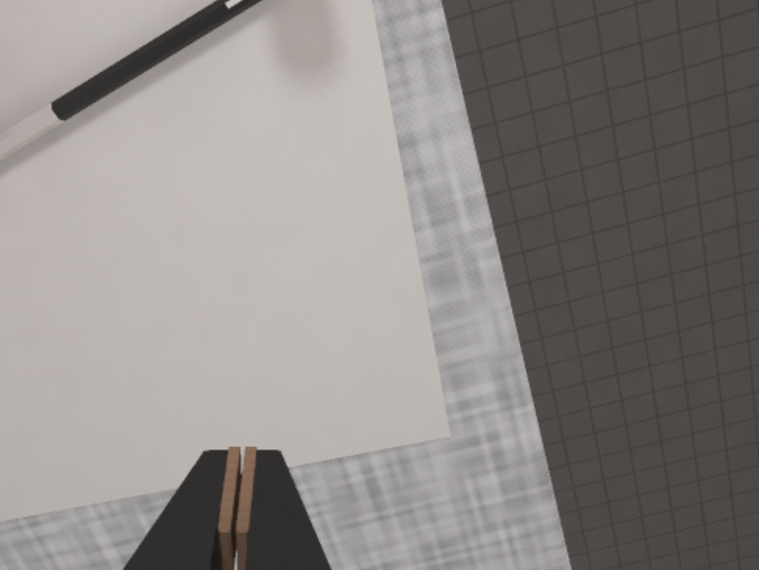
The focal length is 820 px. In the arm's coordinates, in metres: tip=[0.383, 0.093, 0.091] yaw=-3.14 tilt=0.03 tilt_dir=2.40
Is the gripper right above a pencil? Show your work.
Pencil: at (125, 71)
Where the gripper would land: (269, 129)
Gap right in the image ≈ -0.046 m
Gap up in the image ≈ 0.022 m
Image right, in the arm's axes = (cos(yaw), sin(yaw)) = (cos(-3.14), sin(-3.14)) = (-1.000, -0.002)
Image up, in the arm's axes = (-sin(yaw), cos(yaw)) = (0.002, -1.000)
Move = gap right × image right + gap up × image up = -0.046 × (-1.000, -0.002) + 0.022 × (0.002, -1.000) = (0.046, -0.022) m
Goal = tip + move = (0.383, 0.093) + (0.046, -0.022) = (0.429, 0.071) m
Length of the move = √(0.046² + (-0.022)²) = 0.051 m
Lined up (within 0.02 m)? 0.051 ≥ 0.02, so no
